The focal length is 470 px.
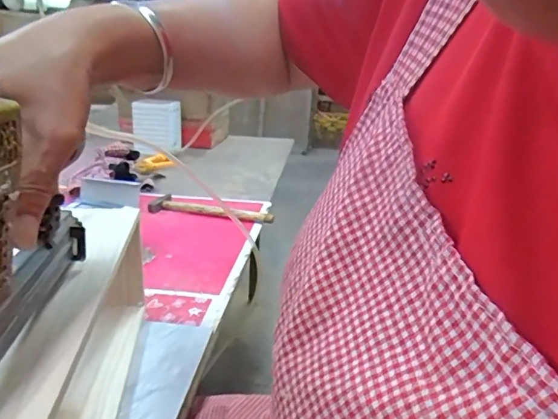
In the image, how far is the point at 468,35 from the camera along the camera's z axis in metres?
0.197

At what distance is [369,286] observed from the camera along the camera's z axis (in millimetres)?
196

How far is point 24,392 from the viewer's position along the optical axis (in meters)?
0.253

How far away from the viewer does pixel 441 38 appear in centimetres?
21.8

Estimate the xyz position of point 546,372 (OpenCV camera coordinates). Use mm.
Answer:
(66, 40, 116)

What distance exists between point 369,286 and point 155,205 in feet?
2.615

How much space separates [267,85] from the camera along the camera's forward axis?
40.9 centimetres

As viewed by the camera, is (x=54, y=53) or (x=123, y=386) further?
(x=123, y=386)

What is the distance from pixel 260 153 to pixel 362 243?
1.223 metres

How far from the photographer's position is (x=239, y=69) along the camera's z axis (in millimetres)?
387

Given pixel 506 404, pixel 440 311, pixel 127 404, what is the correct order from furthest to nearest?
pixel 127 404 → pixel 440 311 → pixel 506 404

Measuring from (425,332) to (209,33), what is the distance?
0.940 ft

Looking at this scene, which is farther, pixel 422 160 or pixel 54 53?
pixel 54 53

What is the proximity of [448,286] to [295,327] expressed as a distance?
77 mm

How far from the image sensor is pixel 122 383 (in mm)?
435

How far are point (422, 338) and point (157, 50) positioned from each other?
25.3 centimetres

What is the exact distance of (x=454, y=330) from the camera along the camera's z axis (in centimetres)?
15.1

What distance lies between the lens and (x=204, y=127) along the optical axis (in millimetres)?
1459

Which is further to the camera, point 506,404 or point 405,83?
point 405,83

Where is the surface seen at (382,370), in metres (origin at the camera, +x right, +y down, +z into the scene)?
(0.037, 0.057, 0.167)

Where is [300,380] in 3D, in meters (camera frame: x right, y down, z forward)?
(0.009, 0.071, 0.196)

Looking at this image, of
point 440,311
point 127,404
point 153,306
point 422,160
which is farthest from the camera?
point 153,306

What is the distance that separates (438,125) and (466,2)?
0.203 feet
